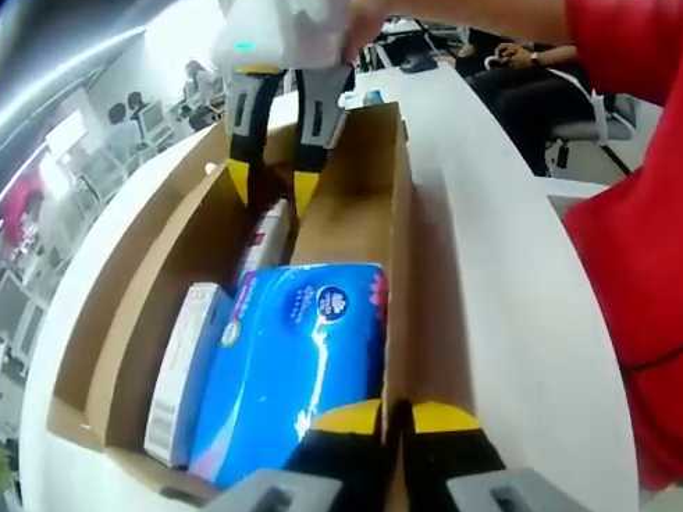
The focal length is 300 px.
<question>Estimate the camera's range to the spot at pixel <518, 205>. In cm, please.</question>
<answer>The camera is separated from the spot at pixel <518, 205> by 23.5 centimeters.</answer>
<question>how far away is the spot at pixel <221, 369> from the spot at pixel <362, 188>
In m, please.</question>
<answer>distance from the spot at pixel <362, 188> to the spot at pixel <221, 369> is roughly 0.213 meters</answer>
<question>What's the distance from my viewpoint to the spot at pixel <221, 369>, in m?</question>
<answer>Along the camera's viewing axis, the spot at pixel <221, 369> is 0.148 meters out.</answer>
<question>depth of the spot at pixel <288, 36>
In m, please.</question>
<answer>The spot at pixel <288, 36> lies at roughly 0.112 meters from the camera.</answer>
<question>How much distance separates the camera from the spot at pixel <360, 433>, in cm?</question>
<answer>The estimated depth of the spot at pixel <360, 433> from the camera is 7.8 centimeters.</answer>
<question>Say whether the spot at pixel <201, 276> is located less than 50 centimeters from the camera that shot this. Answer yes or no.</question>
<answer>yes</answer>
